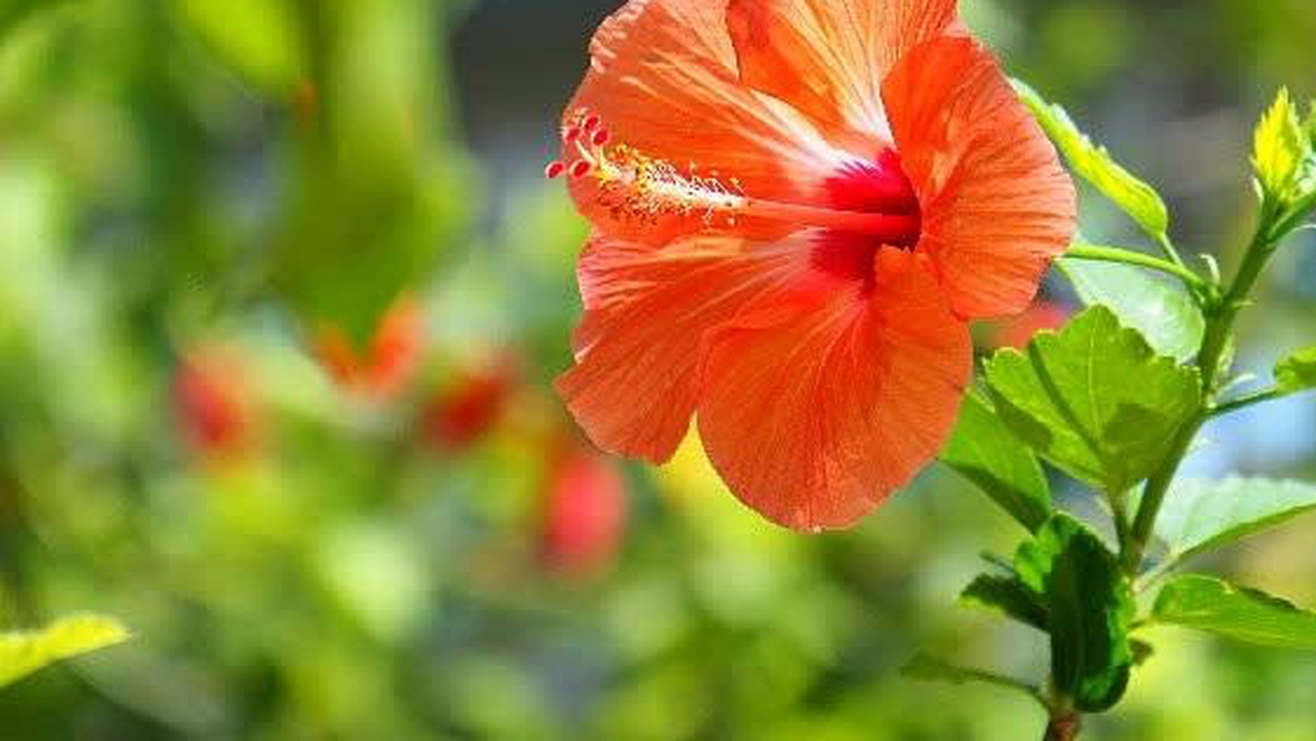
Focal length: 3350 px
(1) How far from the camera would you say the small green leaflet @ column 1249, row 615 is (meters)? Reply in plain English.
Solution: From the lens, the small green leaflet @ column 1249, row 615 is about 0.587 m away.
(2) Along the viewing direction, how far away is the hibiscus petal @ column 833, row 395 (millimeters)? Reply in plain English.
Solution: The hibiscus petal @ column 833, row 395 sits 597 mm from the camera.
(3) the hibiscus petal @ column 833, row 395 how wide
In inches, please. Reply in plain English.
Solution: The width across the hibiscus petal @ column 833, row 395 works out to 2.0 in.
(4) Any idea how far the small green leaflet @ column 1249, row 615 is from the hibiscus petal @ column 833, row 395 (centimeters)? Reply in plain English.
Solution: The hibiscus petal @ column 833, row 395 lies at a distance from the small green leaflet @ column 1249, row 615 of about 8.2 cm.
